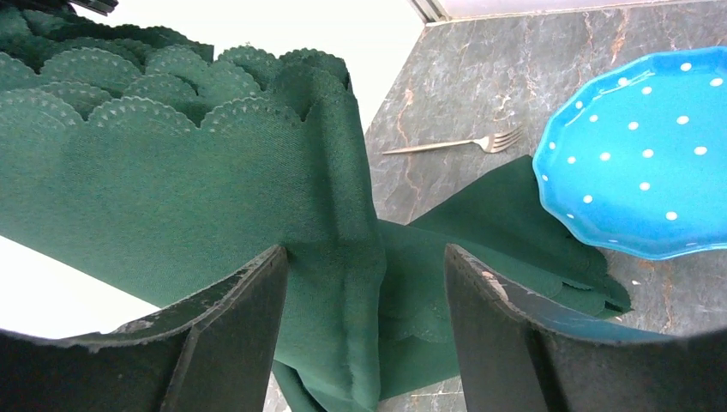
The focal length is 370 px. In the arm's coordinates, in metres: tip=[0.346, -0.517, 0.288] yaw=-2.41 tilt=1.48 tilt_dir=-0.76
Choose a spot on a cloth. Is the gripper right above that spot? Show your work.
Cloth: at (183, 159)
Where the gripper would land: (561, 349)
Error right in the picture: about -0.027 m
Error up in the picture: about 0.021 m
Picture right, in the arm's axes = (cos(yaw), sin(yaw)) = (cos(-2.41), sin(-2.41)) = (-0.744, -0.668)
Picture up, in the arm's axes = (-sin(yaw), cos(yaw)) = (0.668, -0.744)
Move = error right * picture right + error up * picture up = -0.027 * (-0.744, -0.668) + 0.021 * (0.668, -0.744) = (0.034, 0.002) m
Target = tip + move = (0.346, -0.517) + (0.034, 0.002) = (0.380, -0.515) m
Distance to move = sqrt(0.034^2 + 0.002^2) = 0.034 m
Lined up (within 0.02 m)? 0.034 >= 0.02, so no
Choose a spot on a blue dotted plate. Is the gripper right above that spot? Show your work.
Blue dotted plate: at (629, 162)
Where the gripper would land: (561, 349)
Error right in the picture: about 0.102 m
Error up in the picture: about 0.149 m
Picture right, in the arm's axes = (cos(yaw), sin(yaw)) = (cos(-2.41), sin(-2.41)) = (-0.744, -0.668)
Picture up, in the arm's axes = (-sin(yaw), cos(yaw)) = (0.668, -0.744)
Move = error right * picture right + error up * picture up = 0.102 * (-0.744, -0.668) + 0.149 * (0.668, -0.744) = (0.024, -0.179) m
Target = tip + move = (0.346, -0.517) + (0.024, -0.179) = (0.370, -0.696) m
Distance to move = sqrt(0.024^2 + (-0.179)^2) = 0.181 m
Lined up (within 0.02 m)? 0.181 >= 0.02, so no
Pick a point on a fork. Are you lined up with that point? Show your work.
Fork: at (495, 142)
Where the gripper would land: (561, 349)
Error right in the picture: about -0.010 m
Error up in the picture: about 0.243 m
Picture right, in the arm's axes = (cos(yaw), sin(yaw)) = (cos(-2.41), sin(-2.41)) = (-0.744, -0.668)
Picture up, in the arm's axes = (-sin(yaw), cos(yaw)) = (0.668, -0.744)
Move = error right * picture right + error up * picture up = -0.010 * (-0.744, -0.668) + 0.243 * (0.668, -0.744) = (0.170, -0.174) m
Target = tip + move = (0.346, -0.517) + (0.170, -0.174) = (0.516, -0.691) m
Distance to move = sqrt(0.170^2 + (-0.174)^2) = 0.243 m
Lined up (within 0.02 m)? 0.243 >= 0.02, so no
